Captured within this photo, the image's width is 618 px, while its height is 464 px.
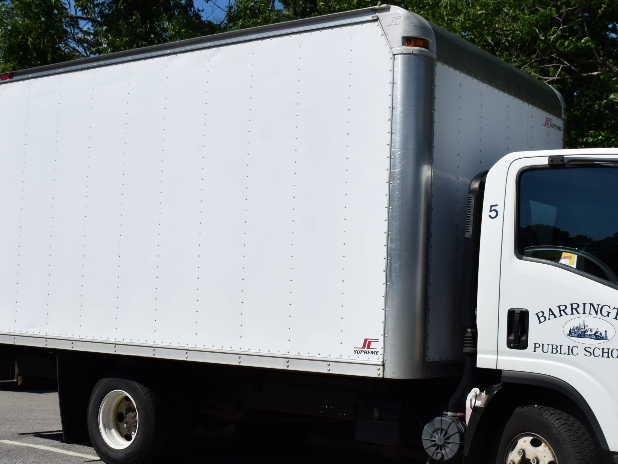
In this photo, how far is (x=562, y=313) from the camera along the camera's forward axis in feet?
17.0

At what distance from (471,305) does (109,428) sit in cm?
377

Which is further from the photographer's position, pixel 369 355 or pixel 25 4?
pixel 25 4

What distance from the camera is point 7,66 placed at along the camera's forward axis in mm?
20338

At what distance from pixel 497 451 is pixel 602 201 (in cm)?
184

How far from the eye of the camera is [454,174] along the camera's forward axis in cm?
590

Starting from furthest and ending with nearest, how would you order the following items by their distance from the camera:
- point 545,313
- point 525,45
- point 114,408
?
point 525,45
point 114,408
point 545,313

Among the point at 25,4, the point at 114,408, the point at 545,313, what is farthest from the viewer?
the point at 25,4

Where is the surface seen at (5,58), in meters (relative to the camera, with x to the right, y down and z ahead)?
(-7.12, -4.08, 20.19)

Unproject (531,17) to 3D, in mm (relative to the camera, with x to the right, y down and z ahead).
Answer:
(3510, -3387, 12759)

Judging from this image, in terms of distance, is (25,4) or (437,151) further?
(25,4)

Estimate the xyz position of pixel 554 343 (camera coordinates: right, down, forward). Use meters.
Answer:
(1.59, 0.72, 5.20)

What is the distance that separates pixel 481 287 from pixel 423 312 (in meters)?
0.44

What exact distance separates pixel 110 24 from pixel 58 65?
14.7 metres

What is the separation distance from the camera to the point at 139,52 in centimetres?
743

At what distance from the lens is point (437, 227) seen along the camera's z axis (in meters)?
5.72

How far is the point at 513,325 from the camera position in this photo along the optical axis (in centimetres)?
538

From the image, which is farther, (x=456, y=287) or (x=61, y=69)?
(x=61, y=69)

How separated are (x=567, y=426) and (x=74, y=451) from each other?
5.16m

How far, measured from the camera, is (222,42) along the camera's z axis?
683 cm

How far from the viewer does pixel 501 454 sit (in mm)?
5415

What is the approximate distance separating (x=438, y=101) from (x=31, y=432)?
626cm

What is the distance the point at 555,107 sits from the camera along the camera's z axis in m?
7.39
